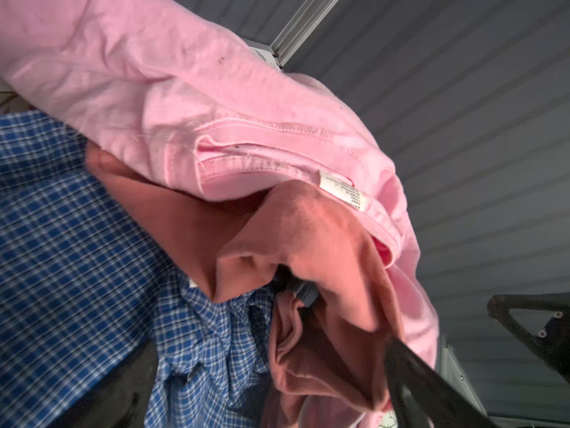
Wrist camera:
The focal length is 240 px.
**Question:** Give me the depth of the spot at (284, 50). Measure in inches.
**Answer:** It's about 23.0 inches away.

**Question:** Is the spot at (4, 331) located more distant from the camera compared to the spot at (410, 147)?
**Answer:** nope

**Question:** quick q: the spot at (469, 305) under 32 inches from the cam?
**Answer:** yep

**Question:** Range to the spot at (442, 191) in inches?
**Answer:** Somewhere near 20.8 inches.

**Question:** Depth to the spot at (415, 167), please. Measure in inches.
**Answer:** Roughly 21.2 inches.

**Question:** For this image, determine the depth of the spot at (169, 105). Measure in inches.
**Answer:** The camera is 5.4 inches from the spot at (169, 105).

